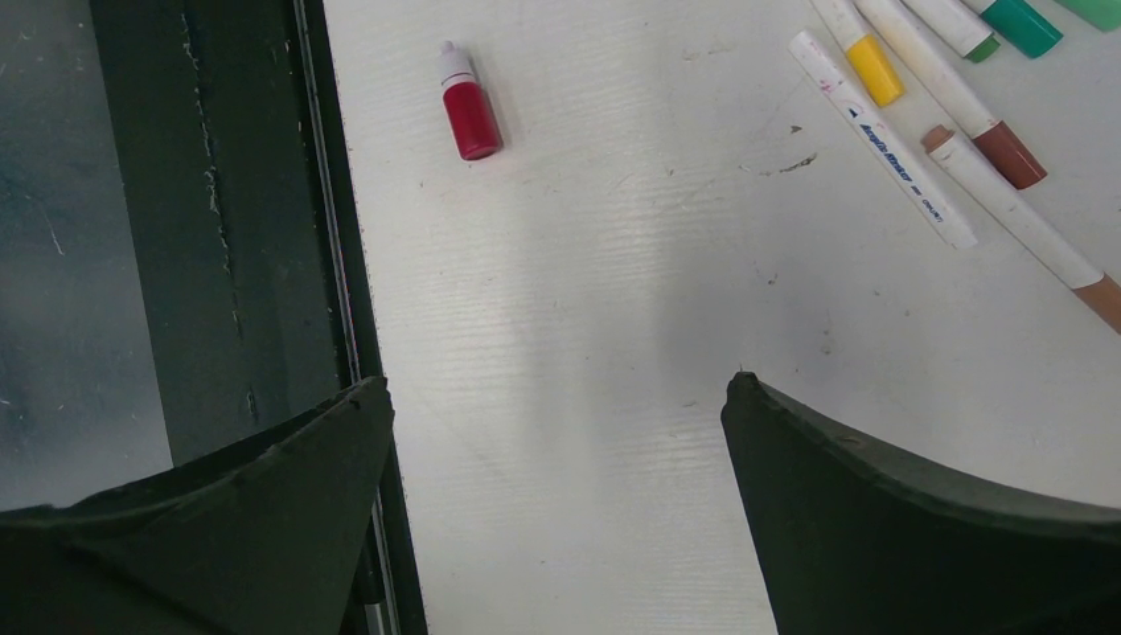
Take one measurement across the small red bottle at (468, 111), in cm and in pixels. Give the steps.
Physical size ≈ 6.0 cm
Endpoints: (447, 43), (483, 156)
Apparent size = √((483 - 447)² + (156 - 43)²) = 119 px
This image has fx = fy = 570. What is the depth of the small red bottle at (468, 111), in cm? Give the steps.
Distance from the camera = focal length × physical size / apparent size = 570 × 6.0 / 119 = 28.7 cm
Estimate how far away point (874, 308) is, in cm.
26.8
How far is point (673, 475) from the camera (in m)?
0.30
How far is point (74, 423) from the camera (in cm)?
37.9
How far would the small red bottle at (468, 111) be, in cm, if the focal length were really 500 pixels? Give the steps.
Distance from the camera = focal length × physical size / apparent size = 500 × 6.0 / 119 = 25.2 cm
